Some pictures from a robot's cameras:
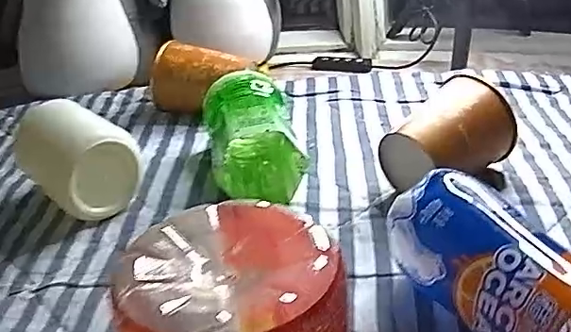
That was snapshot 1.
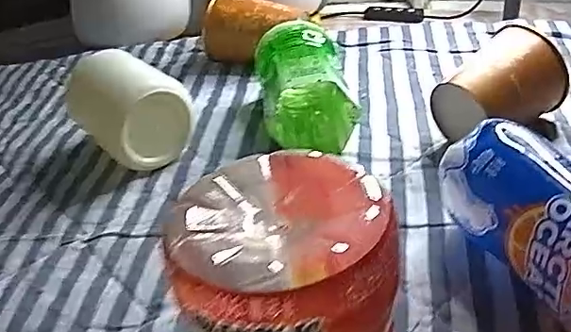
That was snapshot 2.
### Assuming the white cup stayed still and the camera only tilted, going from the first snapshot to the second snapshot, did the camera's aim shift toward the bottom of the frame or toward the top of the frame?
toward the bottom of the frame

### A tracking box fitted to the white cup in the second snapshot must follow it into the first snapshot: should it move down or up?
down

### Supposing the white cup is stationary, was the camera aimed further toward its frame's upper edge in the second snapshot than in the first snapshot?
no

